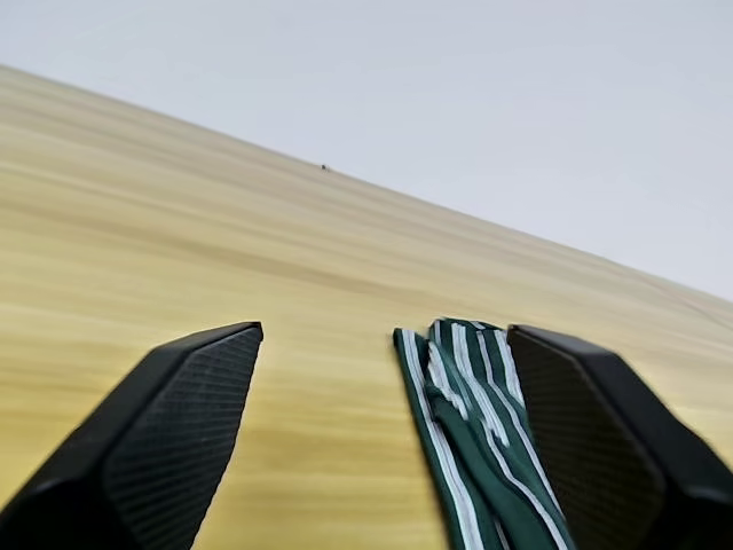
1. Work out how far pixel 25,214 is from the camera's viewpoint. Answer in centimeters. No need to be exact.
24 cm
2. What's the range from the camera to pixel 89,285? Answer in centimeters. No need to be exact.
21 cm
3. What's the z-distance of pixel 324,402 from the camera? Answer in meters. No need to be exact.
0.19 m
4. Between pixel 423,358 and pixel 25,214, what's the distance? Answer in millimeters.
304 mm
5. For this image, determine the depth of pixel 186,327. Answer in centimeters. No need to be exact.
21 cm
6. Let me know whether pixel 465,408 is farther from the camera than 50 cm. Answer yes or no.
no
